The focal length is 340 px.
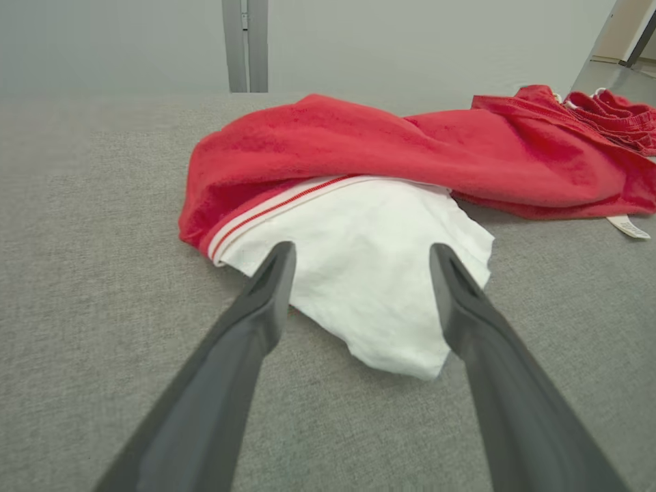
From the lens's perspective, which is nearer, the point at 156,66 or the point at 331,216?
the point at 331,216

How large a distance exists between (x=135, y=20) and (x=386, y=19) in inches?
18.34

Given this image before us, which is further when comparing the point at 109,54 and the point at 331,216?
the point at 109,54

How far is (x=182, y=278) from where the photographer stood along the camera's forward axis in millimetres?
180

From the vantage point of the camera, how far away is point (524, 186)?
8.85 inches

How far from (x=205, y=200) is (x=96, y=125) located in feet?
0.623

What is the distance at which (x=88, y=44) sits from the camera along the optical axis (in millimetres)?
542

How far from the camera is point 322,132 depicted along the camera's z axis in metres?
0.188

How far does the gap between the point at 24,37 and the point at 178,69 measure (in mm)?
223

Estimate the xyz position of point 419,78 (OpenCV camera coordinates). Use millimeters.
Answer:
(222, -410, 782)

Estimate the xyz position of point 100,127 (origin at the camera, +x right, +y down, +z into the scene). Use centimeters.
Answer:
(-19.0, -9.9, 28.4)

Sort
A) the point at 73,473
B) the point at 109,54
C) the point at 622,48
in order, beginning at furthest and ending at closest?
the point at 622,48 → the point at 109,54 → the point at 73,473

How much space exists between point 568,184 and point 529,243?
6.8cm

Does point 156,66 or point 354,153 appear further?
point 156,66

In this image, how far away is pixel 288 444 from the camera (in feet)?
0.451

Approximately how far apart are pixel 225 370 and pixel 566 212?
292 millimetres

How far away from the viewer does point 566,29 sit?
0.823m

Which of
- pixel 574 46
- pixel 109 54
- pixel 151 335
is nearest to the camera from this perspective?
pixel 151 335

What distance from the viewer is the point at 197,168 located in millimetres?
188

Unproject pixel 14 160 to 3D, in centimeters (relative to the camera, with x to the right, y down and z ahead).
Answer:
(-22.1, -6.0, 23.9)

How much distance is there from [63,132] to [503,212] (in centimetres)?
35.9

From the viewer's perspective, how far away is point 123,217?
20.6 cm

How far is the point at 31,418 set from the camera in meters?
0.132
